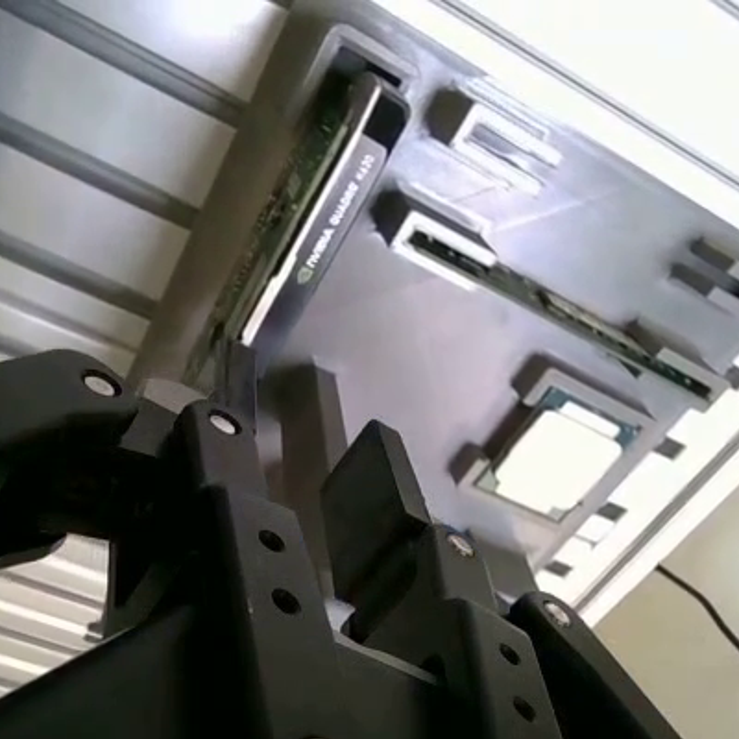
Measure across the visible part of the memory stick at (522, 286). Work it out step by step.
Physical span ≈ 14.9 cm
Edge pixels: (375, 212), (727, 389)
Span in the image = √((727 − 375)² + (389 − 212)²) = 394 px
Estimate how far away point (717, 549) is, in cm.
153.4
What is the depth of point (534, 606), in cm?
11.2
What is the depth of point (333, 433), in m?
0.249
